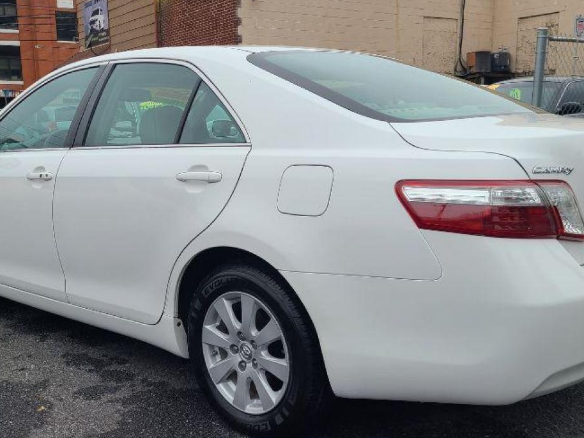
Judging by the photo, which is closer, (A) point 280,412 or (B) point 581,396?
(A) point 280,412

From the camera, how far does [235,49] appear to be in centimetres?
315

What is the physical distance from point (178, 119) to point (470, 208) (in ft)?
4.84

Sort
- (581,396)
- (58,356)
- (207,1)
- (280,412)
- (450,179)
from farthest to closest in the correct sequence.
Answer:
(207,1) → (58,356) → (581,396) → (280,412) → (450,179)

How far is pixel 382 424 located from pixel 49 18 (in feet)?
158

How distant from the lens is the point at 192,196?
2.81 m

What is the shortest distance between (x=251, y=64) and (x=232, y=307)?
1011 mm

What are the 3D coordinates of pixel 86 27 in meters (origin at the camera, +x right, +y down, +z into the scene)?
(-7.20, -6.70, 24.47)

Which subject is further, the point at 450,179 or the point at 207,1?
the point at 207,1

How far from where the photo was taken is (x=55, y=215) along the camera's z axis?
345 cm

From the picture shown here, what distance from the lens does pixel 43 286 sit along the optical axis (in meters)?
3.63

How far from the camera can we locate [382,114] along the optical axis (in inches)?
99.3

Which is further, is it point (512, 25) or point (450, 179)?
point (512, 25)

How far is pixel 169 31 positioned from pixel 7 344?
665 inches

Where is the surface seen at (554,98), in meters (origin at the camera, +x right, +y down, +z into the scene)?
(3.42, -1.57, 9.12)

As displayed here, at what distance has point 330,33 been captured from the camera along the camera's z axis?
1849 cm

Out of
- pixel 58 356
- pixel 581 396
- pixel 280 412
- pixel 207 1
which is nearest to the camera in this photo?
pixel 280 412

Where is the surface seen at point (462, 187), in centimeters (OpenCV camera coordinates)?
(53, -10, 215)

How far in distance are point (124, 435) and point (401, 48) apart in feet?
60.1

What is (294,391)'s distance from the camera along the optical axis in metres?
2.54

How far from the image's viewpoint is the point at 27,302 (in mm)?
3816

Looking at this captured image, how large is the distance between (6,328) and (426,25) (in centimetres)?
1796

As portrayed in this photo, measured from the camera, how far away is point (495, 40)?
21.4 metres
